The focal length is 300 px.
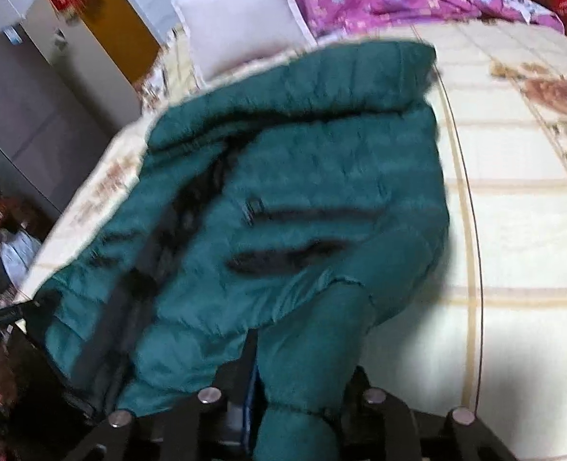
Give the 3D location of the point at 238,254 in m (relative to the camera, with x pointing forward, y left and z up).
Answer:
(0.218, 0.034, -0.018)

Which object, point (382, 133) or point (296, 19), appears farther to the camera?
point (296, 19)

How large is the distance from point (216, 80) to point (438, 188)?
33.36 inches

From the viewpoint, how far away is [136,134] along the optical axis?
0.814m

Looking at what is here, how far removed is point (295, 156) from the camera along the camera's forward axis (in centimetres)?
27.5

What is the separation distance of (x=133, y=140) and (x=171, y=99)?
0.323 m

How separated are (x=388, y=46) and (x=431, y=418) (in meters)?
0.382

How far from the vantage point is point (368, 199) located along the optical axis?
0.660 ft

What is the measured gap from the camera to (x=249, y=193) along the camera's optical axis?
263 millimetres

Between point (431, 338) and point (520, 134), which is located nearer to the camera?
point (431, 338)

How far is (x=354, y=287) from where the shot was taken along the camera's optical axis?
4.26 inches

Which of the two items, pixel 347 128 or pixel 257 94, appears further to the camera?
pixel 257 94

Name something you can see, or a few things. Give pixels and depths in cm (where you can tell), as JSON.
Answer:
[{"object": "dark green puffer jacket", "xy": [300, 165], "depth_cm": 26.1}, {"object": "grey cabinet", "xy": [20, 112]}]

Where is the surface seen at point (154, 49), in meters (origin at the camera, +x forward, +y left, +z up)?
(1.214, 0.660, 0.955)

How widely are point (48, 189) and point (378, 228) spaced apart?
1.641 meters

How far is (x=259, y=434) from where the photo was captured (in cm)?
6.6

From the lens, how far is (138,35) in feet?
3.778

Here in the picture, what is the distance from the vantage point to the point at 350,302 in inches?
3.99
